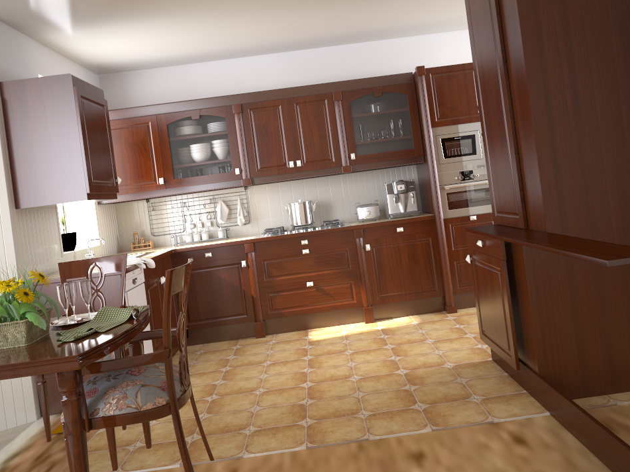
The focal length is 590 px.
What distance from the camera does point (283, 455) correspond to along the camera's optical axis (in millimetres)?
2666

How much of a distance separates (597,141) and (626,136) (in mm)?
138

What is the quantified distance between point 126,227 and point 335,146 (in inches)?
81.9

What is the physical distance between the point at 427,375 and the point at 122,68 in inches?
147

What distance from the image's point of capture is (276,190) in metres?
5.39

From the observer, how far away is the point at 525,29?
2667 mm

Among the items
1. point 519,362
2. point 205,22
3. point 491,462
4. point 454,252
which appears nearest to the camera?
point 491,462

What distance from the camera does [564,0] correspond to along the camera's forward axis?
2.66 m

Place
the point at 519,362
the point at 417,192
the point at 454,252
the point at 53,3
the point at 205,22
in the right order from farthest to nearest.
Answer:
the point at 417,192 > the point at 454,252 > the point at 205,22 > the point at 53,3 > the point at 519,362

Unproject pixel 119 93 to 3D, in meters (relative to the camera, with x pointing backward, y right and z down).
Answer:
(-5.32, -1.79, -1.31)

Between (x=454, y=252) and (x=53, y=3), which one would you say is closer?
(x=53, y=3)

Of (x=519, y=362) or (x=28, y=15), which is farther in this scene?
(x=28, y=15)

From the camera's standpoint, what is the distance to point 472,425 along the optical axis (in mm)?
2690

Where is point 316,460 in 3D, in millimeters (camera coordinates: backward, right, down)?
(-2570, 7, 950)

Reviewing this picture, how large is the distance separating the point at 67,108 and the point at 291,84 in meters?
2.28

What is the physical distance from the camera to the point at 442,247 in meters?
4.79

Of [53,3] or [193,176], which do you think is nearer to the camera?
[53,3]

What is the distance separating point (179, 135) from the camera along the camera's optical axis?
4895 mm

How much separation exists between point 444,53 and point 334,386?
3340 mm

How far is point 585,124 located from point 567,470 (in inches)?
59.4

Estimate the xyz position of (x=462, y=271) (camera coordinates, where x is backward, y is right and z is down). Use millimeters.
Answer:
(-4875, 1226, 294)

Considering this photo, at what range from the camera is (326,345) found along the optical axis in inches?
171

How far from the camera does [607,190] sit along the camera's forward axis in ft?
8.94
